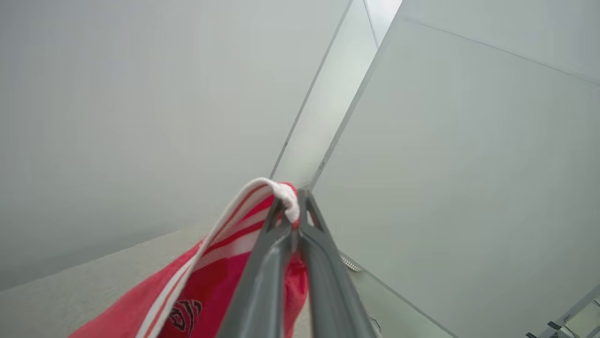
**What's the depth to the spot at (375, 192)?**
around 76.8 centimetres

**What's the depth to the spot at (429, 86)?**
around 67.1 centimetres

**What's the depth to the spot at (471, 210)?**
around 64.8 centimetres

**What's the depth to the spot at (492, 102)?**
around 60.9 centimetres

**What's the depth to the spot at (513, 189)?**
around 60.1 centimetres

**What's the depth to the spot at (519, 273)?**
around 60.9 centimetres

